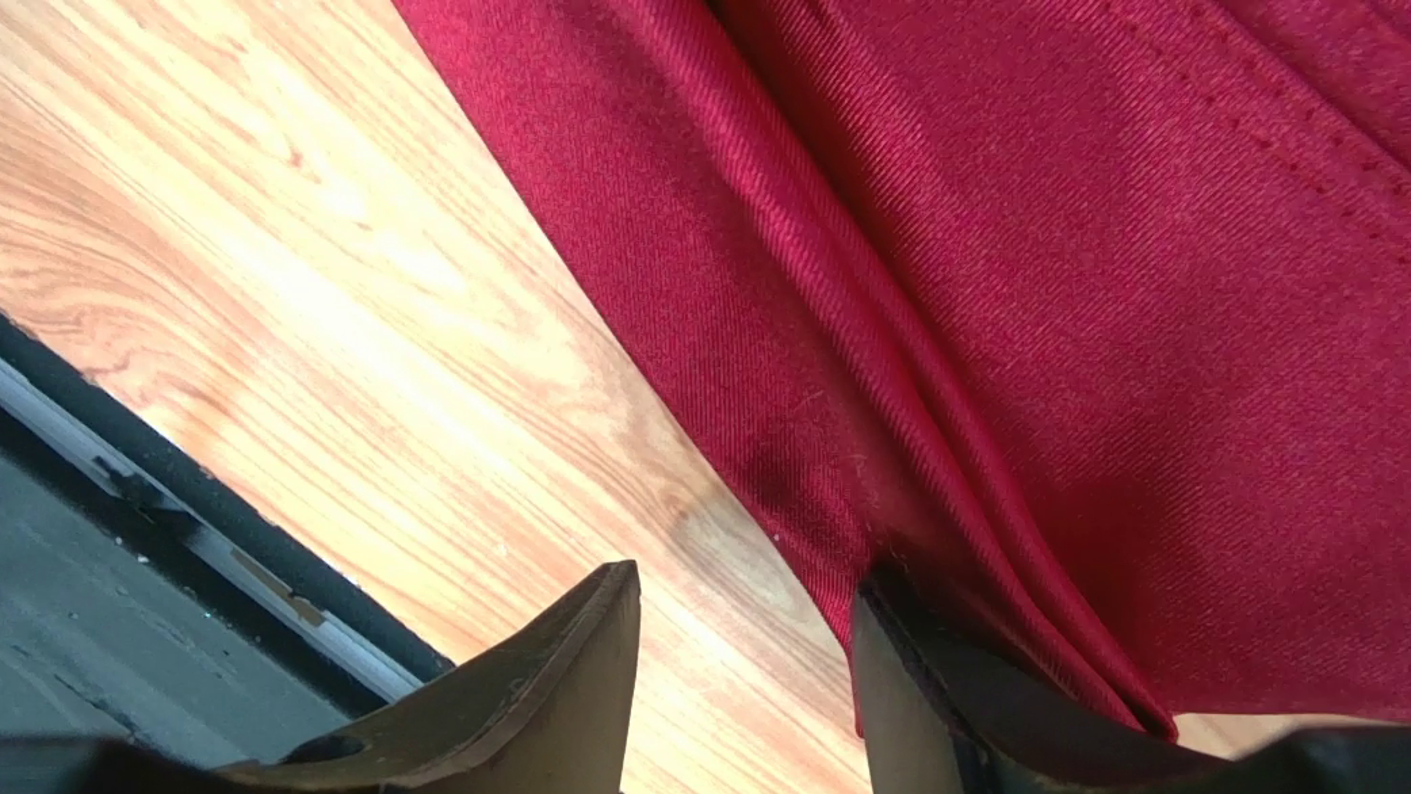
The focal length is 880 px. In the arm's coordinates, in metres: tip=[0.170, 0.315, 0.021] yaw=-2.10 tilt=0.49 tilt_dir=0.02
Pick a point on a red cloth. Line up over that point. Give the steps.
Red cloth: at (1109, 296)
Where the gripper would land: (765, 555)
Gap right in the image ≈ 0.051 m
Gap up in the image ≈ 0.052 m
Image right, in the arm's axes = (cos(yaw), sin(yaw)) = (cos(-2.10), sin(-2.10)) = (-0.505, -0.863)
Image up, in the arm's axes = (-sin(yaw), cos(yaw)) = (0.863, -0.505)
Move = gap right × image right + gap up × image up = 0.051 × (-0.505, -0.863) + 0.052 × (0.863, -0.505) = (0.019, -0.070) m
Target = tip + move = (0.170, 0.315) + (0.019, -0.070) = (0.189, 0.245) m
Distance to move = √(0.019² + (-0.070)²) = 0.073 m
Lined up before moving (within 0.02 m)? 0.073 ≥ 0.02, so no
